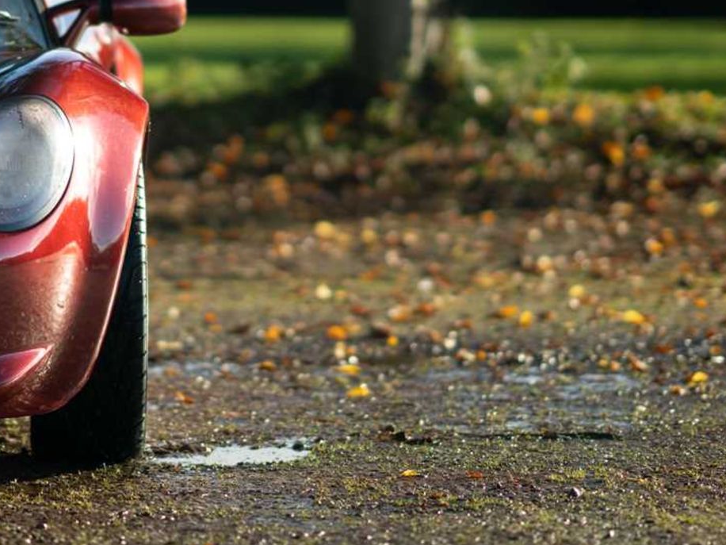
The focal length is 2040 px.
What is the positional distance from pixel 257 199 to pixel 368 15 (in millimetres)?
1950

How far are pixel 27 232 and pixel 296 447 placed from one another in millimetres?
1171

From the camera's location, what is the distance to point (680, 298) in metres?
8.09

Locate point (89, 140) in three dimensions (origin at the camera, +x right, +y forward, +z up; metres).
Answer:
(-0.61, 4.58, 0.29)

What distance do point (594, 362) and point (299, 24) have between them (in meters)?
31.6

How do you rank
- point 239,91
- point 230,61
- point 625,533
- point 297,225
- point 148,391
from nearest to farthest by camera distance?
point 625,533
point 148,391
point 297,225
point 239,91
point 230,61

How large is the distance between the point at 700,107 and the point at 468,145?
1673 millimetres

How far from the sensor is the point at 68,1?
5729 millimetres

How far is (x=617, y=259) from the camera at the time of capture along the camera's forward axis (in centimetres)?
930

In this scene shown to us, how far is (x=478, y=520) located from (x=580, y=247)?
17.9ft

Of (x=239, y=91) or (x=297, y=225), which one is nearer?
(x=297, y=225)

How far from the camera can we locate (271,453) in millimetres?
5182

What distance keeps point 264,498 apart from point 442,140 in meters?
7.62

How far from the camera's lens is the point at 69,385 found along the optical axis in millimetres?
4516

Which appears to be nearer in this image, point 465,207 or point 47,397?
point 47,397

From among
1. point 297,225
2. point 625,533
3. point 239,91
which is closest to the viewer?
point 625,533

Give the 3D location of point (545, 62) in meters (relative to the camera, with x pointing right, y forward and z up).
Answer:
(1.18, 13.15, 1.36)

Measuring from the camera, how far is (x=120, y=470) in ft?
16.1

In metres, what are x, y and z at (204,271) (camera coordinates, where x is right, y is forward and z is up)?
(-0.71, 9.18, 0.00)

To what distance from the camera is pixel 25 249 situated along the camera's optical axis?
14.3 ft

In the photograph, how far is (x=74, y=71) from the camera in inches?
186

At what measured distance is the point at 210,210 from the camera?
11.0 metres

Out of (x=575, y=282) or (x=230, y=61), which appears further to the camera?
(x=230, y=61)
